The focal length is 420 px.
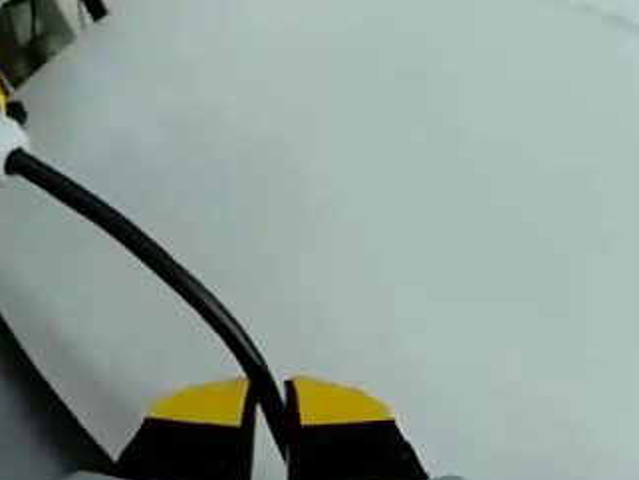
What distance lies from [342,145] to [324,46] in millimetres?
133

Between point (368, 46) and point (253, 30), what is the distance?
0.13 m

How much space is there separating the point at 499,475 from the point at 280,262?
0.573ft

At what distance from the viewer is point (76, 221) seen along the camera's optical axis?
0.29m

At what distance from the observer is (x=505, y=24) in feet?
1.15

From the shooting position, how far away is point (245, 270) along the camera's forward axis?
0.25m

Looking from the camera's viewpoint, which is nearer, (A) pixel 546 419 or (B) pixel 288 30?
(A) pixel 546 419

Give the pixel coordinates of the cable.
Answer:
(159,260)

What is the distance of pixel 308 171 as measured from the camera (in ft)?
0.94

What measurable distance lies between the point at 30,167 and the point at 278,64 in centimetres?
31.1

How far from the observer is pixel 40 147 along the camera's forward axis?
0.35 meters

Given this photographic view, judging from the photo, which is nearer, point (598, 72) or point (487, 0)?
point (598, 72)

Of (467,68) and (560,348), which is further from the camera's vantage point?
(467,68)

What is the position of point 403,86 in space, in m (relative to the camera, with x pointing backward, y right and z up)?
(-0.320, 0.071, 0.122)

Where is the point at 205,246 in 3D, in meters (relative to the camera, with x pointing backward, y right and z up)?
(-0.264, -0.073, -0.005)

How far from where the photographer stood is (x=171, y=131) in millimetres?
330

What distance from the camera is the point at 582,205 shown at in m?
0.24

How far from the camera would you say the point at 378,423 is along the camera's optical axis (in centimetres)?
8.5
